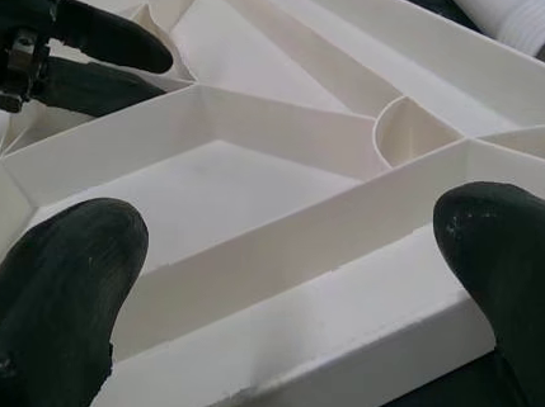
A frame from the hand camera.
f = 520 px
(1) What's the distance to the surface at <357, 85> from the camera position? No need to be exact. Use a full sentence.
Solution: The distance from the camera to the surface at <357, 85> comes out to 0.26 m.
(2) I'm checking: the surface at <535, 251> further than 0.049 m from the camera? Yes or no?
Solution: yes
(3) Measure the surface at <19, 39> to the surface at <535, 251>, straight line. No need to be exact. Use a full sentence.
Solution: Between the surface at <19, 39> and the surface at <535, 251>, the distance is 0.23 m.
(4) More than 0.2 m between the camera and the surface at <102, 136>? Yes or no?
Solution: yes
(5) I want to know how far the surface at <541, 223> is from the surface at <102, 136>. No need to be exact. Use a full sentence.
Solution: The 3D distance between the surface at <541, 223> and the surface at <102, 136> comes to 0.21 m.
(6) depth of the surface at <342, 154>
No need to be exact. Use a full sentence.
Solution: The range from the camera to the surface at <342, 154> is 0.22 m.
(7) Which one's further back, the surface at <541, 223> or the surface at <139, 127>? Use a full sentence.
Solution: Comparing the surface at <139, 127> and the surface at <541, 223>, the more distant object is the surface at <139, 127>.
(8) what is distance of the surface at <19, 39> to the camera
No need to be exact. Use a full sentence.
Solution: The estimated depth of the surface at <19, 39> from the camera is 0.23 m.
